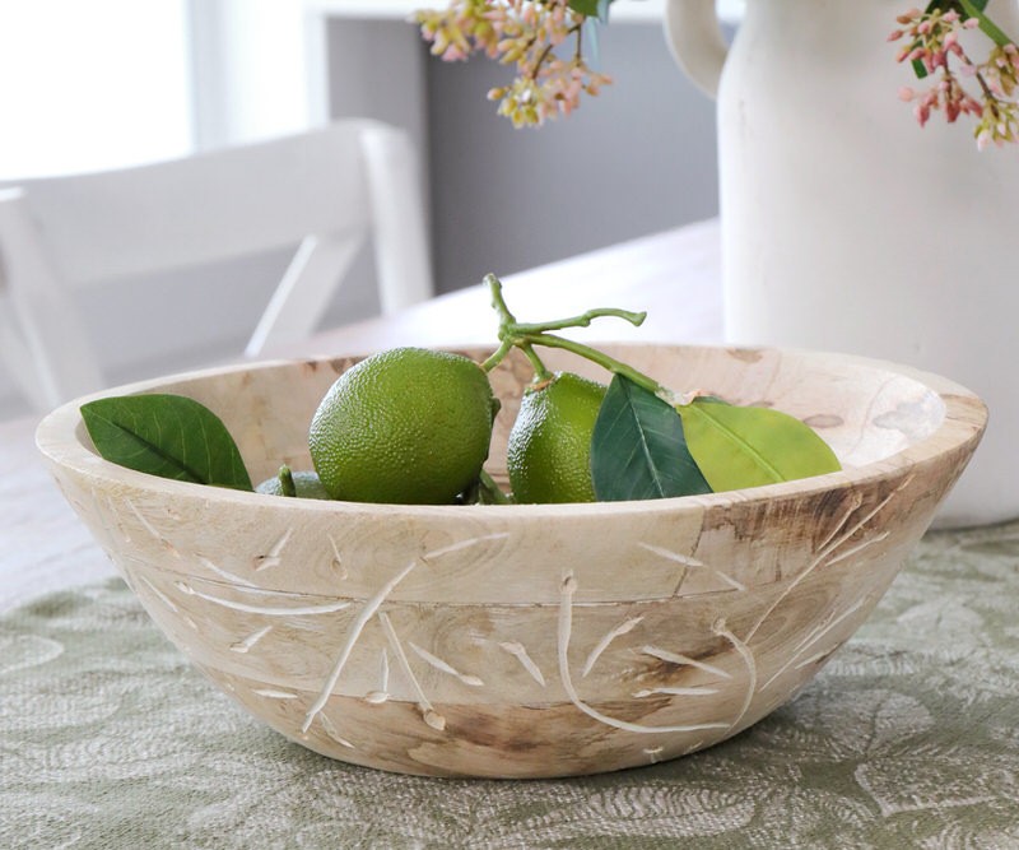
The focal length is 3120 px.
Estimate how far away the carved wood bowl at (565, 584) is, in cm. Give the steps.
Edge pixels: (53, 477), (983, 435)
Actual size ≈ 27.0 cm
Apparent size = sqrt((983 - 53)^2 + (477 - 435)^2) = 931 px
Distance = focal length * actual size / apparent size = 3120 * 27.0 / 931 = 90.5 cm
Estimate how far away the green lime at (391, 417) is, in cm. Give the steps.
Edge pixels: (309, 430), (493, 430)
Actual size ≈ 5.6 cm
Apparent size = 493 - 309 = 184 px
Distance = focal length * actual size / apparent size = 3120 * 5.6 / 184 = 95.0 cm
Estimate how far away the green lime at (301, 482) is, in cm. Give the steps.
Edge pixels: (254, 488), (325, 492)
Actual size ≈ 2.3 cm
Apparent size = sqrt((325 - 254)^2 + (492 - 488)^2) = 71 px
Distance = focal length * actual size / apparent size = 3120 * 2.3 / 71 = 101.1 cm
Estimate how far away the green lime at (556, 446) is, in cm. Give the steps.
Edge pixels: (561, 372), (561, 504)
Actual size ≈ 4.1 cm
Apparent size = 504 - 372 = 132 px
Distance = focal length * actual size / apparent size = 3120 * 4.1 / 132 = 96.9 cm
